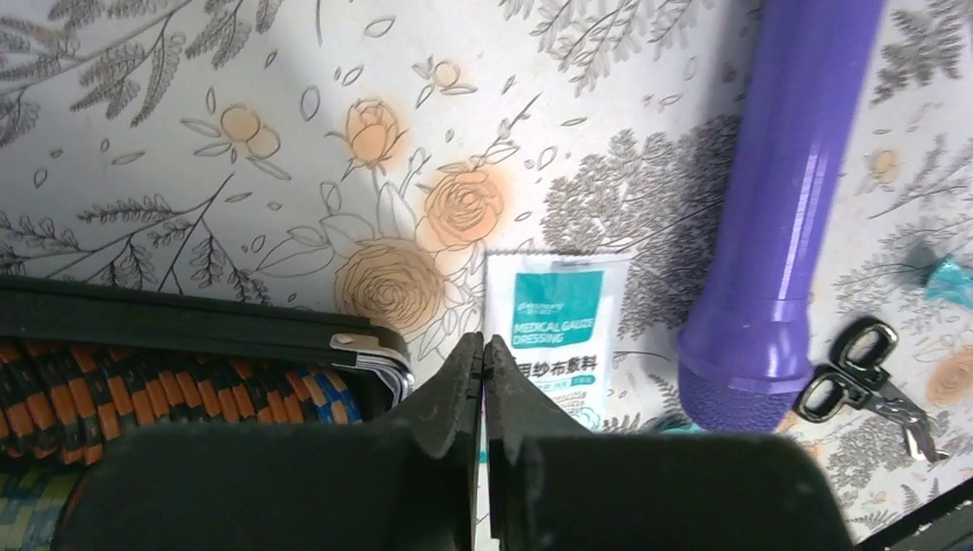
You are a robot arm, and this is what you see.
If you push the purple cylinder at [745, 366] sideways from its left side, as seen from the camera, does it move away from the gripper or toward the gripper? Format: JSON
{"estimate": "away from the gripper"}
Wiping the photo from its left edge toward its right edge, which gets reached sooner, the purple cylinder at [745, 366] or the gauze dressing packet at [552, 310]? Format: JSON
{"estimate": "the gauze dressing packet"}
